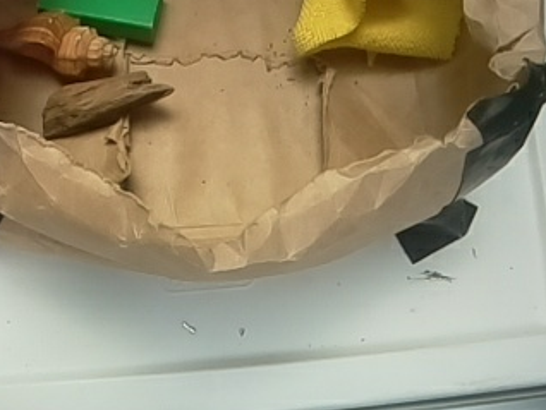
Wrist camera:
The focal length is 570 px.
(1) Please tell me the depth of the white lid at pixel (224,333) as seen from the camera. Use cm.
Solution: 28.7 centimeters
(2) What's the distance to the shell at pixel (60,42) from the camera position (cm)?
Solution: 27.3 centimeters
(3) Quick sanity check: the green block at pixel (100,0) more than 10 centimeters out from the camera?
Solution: yes
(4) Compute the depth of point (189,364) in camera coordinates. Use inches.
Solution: 11.1 inches
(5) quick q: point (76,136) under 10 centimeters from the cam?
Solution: no
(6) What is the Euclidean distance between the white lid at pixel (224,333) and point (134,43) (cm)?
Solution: 16.3 centimeters
